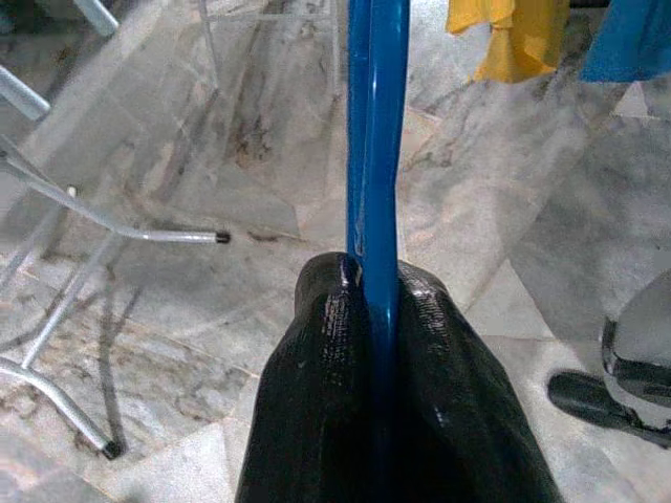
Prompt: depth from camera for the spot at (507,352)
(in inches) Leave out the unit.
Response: 30

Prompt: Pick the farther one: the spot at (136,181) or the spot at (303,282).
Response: spot at (136,181)

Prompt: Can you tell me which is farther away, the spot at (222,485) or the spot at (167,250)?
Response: spot at (167,250)

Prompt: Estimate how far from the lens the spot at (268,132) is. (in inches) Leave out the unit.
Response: 45

